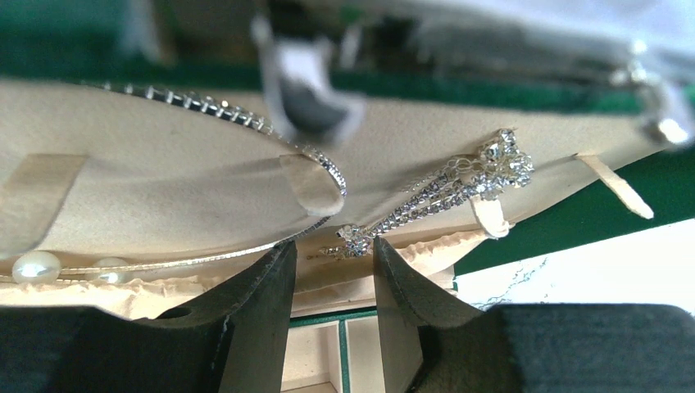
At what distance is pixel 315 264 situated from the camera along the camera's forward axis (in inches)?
6.35

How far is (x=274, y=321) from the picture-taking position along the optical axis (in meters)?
0.100

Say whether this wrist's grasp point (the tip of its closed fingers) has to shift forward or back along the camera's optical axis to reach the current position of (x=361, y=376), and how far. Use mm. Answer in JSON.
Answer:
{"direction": "forward", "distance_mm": 40}

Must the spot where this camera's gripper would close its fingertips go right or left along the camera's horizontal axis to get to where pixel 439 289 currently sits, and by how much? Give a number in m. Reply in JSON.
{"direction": "right", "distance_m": 0.030}

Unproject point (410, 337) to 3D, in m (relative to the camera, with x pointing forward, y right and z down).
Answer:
(0.062, 0.010, 0.024)

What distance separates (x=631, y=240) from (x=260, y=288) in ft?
1.289

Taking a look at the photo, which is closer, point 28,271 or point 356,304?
point 28,271

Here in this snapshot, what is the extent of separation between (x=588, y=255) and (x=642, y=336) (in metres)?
0.352

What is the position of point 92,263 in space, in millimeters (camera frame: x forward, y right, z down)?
(116, -86, 21)

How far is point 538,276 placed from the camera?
0.303m

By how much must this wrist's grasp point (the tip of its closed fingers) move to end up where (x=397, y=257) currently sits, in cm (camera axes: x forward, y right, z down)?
(-3.2, 2.2, 0.0)

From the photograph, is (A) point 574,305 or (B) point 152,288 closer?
(A) point 574,305

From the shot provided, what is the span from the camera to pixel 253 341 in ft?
0.257

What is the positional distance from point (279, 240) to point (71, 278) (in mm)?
69

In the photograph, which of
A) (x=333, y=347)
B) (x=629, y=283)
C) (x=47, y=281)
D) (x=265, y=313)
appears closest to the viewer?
(x=265, y=313)

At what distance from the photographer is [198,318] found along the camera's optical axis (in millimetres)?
67

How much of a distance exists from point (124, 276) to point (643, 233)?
0.436m

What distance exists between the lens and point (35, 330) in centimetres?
3.2

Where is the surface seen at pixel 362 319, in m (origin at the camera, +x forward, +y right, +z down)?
(0.195, 0.006, 0.065)

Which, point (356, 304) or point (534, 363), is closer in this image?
point (534, 363)

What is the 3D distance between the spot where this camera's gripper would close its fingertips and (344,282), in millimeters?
28

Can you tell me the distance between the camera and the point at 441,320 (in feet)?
0.221

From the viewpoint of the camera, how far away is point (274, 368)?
0.101 metres

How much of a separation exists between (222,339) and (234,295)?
2.5 centimetres

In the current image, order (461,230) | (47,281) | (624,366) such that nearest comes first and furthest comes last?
(624,366) → (47,281) → (461,230)

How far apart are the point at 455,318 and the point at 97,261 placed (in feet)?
0.375

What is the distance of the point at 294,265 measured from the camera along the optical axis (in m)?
0.137
